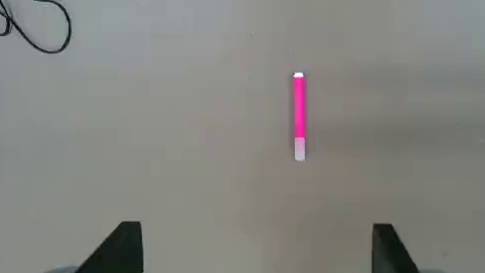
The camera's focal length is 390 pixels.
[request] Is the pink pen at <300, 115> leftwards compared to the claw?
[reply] No.
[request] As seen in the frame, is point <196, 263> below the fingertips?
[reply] Yes.
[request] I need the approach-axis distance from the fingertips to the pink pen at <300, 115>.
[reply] 42.9 cm.
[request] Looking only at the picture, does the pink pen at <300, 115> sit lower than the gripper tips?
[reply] No.
